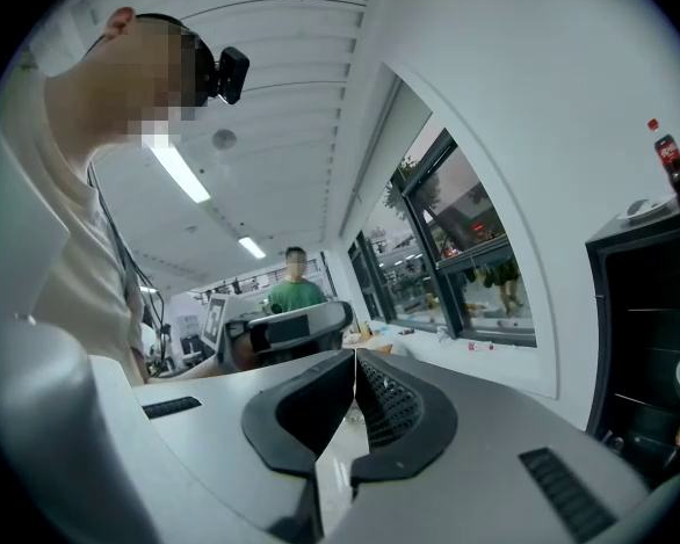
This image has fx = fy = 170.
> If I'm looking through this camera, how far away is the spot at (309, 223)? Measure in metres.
about 3.460 metres
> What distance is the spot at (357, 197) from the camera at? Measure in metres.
about 2.407 metres
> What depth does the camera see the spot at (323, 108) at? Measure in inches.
about 53.0 inches
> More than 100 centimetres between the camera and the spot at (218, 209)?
yes
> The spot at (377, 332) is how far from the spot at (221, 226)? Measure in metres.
about 2.937 metres
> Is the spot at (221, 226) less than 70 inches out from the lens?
no
